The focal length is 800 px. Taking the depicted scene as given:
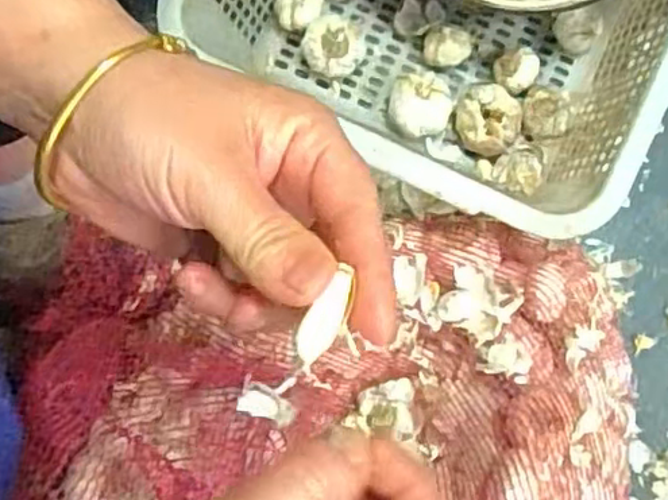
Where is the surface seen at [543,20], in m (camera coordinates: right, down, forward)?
(0.190, -0.208, 0.695)

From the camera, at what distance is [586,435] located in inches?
21.70

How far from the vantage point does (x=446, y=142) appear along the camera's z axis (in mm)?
699

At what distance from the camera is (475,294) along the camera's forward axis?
0.575 meters

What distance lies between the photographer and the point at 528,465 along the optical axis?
21.17 inches

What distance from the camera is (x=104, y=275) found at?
2.178 feet

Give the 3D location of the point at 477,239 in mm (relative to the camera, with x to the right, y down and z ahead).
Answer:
(111, -9, 604)

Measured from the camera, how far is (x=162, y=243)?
11.53 inches

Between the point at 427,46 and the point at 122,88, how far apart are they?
0.482 meters

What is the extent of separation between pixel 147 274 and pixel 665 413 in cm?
44.8

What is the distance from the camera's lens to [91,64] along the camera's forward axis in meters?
0.257

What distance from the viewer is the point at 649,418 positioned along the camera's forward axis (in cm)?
66.1

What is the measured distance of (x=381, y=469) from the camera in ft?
0.870

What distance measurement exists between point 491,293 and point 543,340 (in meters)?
0.053

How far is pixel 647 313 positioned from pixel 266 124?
0.510 metres

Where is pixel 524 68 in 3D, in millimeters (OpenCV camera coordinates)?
(169, -161, 680)
